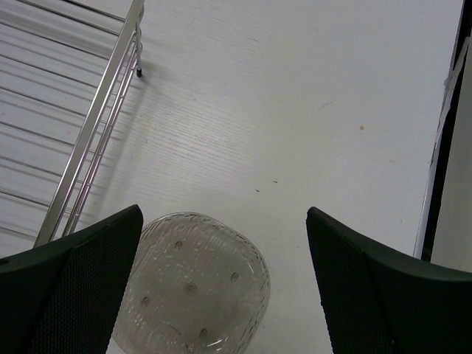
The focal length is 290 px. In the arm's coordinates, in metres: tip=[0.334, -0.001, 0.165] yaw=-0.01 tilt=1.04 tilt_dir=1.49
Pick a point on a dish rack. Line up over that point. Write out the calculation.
Dish rack: at (61, 69)
Where the gripper would land: (213, 218)
Offset right in the picture ≈ -0.163 m
Offset up in the picture ≈ 0.153 m
Picture right, in the arm's axes = (cos(yaw), sin(yaw)) = (cos(-0.01), sin(-0.01)) = (1.000, -0.010)
Picture up, in the arm's axes = (-sin(yaw), cos(yaw)) = (0.010, 1.000)
Move = offset right × picture right + offset up × picture up = -0.163 × (1.000, -0.010) + 0.153 × (0.010, 1.000) = (-0.161, 0.155) m
Target = tip + move = (0.334, -0.001) + (-0.161, 0.155) = (0.173, 0.154) m
Distance to move = √((-0.161)² + 0.155²) = 0.223 m
Lined up before moving (within 0.02 m)? 0.223 ≥ 0.02, so no
